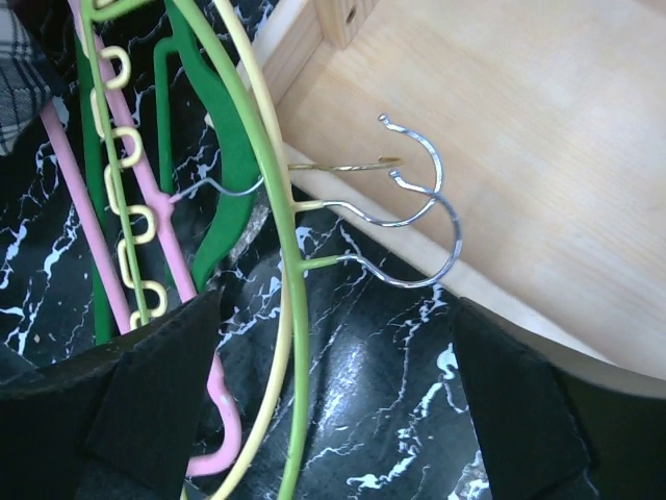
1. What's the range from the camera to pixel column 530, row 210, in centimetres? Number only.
26.2
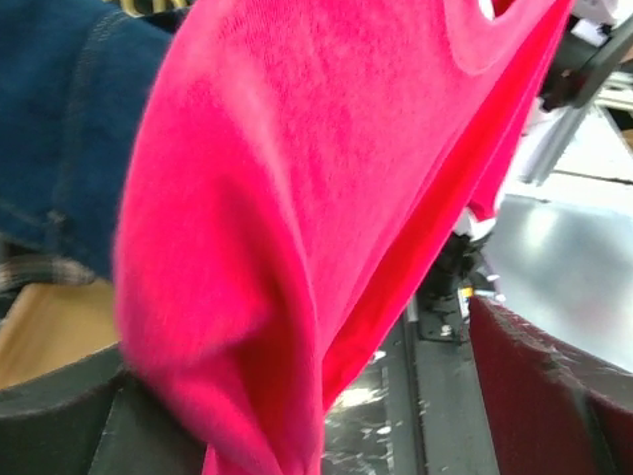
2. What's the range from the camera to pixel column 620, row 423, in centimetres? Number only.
6.5
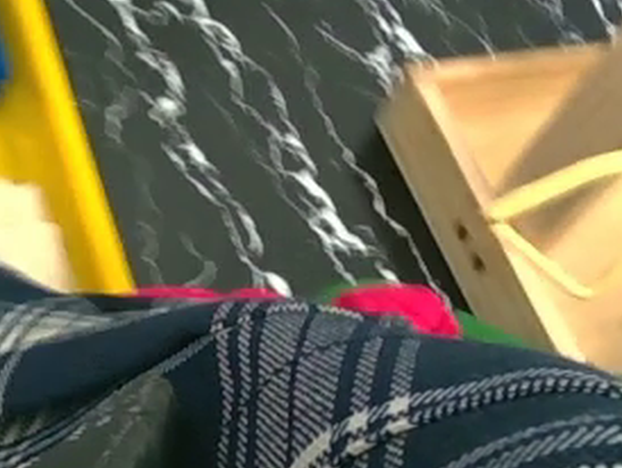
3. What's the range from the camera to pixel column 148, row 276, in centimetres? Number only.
48.1
